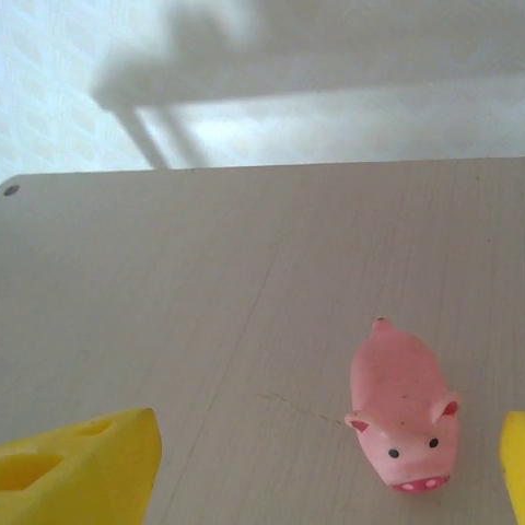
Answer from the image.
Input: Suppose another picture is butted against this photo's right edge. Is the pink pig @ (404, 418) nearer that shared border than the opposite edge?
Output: Yes
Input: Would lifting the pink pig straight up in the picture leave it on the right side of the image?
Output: Yes
